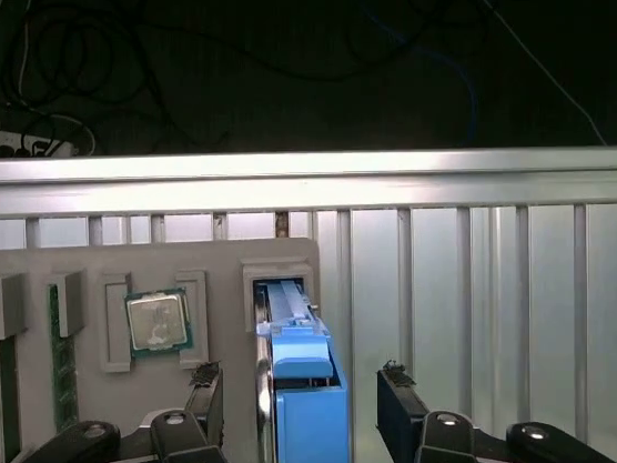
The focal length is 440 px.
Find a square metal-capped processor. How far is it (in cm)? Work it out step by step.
Position in the image: (157, 315)
Endpoints: (154, 292), (162, 350)
Size in pixels = sqrt((162 - 154)^2 + (350 - 292)^2) = 59 px
True size ≈ 3.6 cm
Distance from the camera = focal length * true size / size in pixels = 440 * 3.6 / 59 = 26.8 cm
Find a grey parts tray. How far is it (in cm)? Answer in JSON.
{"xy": [120, 385], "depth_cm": 27.4}
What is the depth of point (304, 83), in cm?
111.3
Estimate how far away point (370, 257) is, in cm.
28.6
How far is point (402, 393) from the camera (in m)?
0.12
